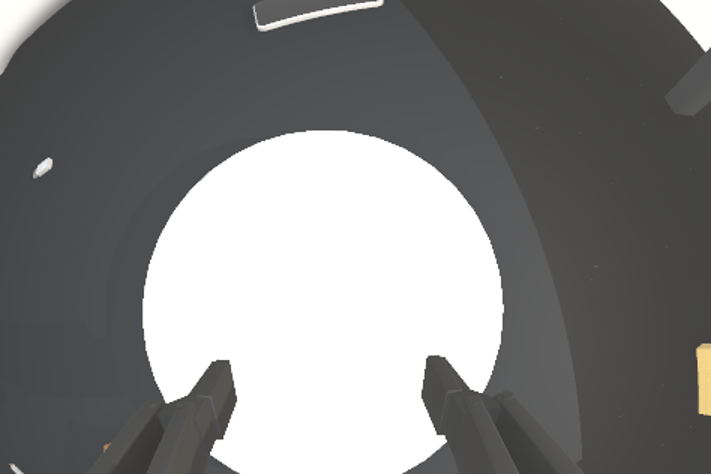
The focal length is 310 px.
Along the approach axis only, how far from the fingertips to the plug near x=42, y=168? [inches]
Close to 7.0in.

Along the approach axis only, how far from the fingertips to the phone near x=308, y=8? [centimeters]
Approximately 20.0cm.

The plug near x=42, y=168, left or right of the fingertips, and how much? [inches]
About 14.3in to the left.

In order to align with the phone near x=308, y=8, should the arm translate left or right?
left

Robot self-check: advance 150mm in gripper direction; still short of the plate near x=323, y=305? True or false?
False

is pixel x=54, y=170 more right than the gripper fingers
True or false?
False

